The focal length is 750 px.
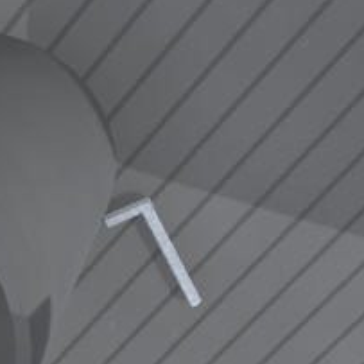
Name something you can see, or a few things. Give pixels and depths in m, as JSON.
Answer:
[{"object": "hex key", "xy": [162, 241], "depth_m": 0.258}]

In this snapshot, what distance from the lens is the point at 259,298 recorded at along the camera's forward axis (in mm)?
267

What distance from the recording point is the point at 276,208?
25.5 cm

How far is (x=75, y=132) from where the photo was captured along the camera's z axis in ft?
0.696

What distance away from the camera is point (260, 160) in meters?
0.250

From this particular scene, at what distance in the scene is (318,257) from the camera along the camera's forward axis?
0.854ft

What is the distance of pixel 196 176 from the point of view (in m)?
0.253

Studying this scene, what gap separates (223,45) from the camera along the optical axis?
0.238 meters

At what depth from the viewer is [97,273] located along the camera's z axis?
268 mm
